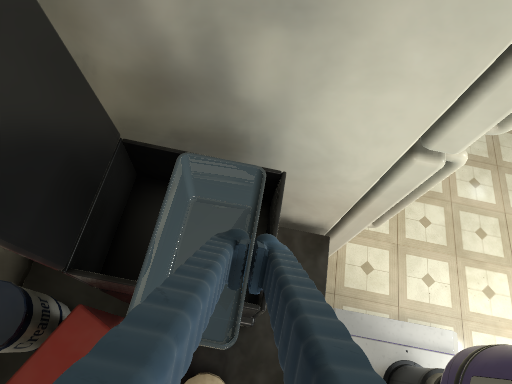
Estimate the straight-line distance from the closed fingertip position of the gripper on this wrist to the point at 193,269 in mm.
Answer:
122

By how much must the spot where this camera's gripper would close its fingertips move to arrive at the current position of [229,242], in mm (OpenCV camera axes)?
(-15, -18, -24)

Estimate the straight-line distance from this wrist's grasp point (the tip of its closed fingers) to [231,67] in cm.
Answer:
20.1

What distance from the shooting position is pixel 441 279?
1.625 meters

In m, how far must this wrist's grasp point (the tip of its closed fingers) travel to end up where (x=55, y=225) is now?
0.182

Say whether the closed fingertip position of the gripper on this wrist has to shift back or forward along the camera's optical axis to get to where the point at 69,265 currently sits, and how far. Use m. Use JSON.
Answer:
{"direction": "forward", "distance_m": 0.048}

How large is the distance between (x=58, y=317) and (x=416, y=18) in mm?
609

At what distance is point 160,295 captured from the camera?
0.136 metres

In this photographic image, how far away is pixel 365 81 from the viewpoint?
0.339 meters

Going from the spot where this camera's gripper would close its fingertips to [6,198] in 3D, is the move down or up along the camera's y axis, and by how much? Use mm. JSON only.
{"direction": "up", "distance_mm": 55}

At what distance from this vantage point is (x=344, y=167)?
48.9 centimetres

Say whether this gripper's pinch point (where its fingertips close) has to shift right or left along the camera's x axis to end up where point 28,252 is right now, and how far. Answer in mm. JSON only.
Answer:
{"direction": "left", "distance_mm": 185}

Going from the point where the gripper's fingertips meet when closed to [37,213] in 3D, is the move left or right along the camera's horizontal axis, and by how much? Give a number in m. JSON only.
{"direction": "left", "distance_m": 0.179}

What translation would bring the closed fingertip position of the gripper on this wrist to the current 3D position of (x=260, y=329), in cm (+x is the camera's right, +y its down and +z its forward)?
(1.5, 19.1, 31.0)

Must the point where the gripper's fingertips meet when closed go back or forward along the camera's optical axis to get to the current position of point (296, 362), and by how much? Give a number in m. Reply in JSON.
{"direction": "back", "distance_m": 0.166}

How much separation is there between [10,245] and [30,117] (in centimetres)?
10.1

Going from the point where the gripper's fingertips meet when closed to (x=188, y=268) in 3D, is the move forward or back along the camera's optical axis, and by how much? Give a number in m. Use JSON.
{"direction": "back", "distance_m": 0.118}

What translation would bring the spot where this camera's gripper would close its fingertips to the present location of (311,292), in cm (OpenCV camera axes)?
(3.6, -0.6, -11.8)

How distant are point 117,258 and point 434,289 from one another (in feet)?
5.257

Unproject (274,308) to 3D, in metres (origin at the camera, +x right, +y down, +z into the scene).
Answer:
(0.011, 0.069, 0.196)
